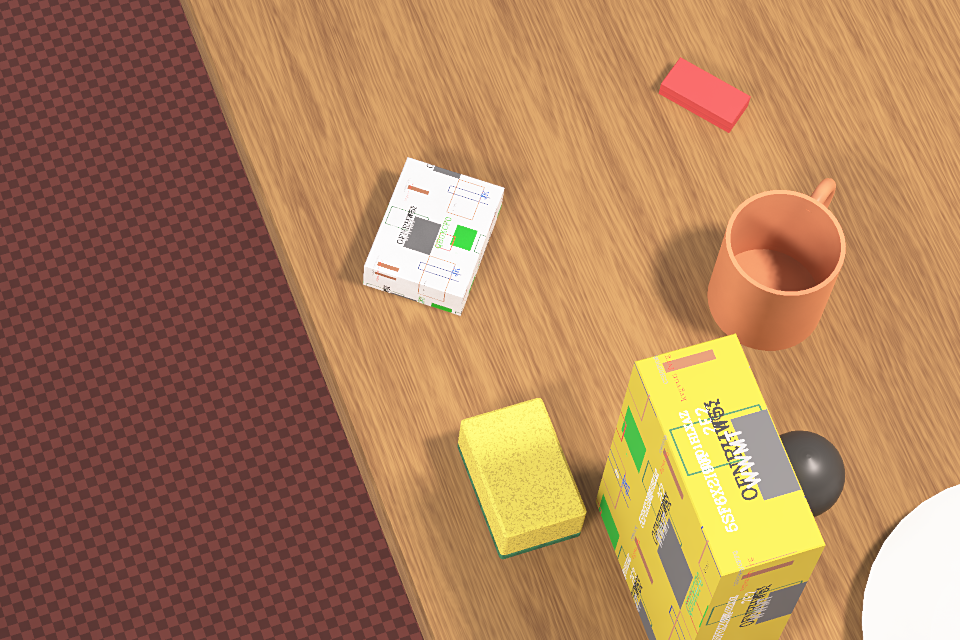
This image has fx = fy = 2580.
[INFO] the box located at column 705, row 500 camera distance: 1.44m
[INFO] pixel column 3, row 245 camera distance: 2.71m
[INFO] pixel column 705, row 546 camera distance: 1.44m
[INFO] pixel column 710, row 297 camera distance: 1.72m
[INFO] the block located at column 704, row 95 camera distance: 1.79m
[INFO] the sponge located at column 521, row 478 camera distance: 1.62m
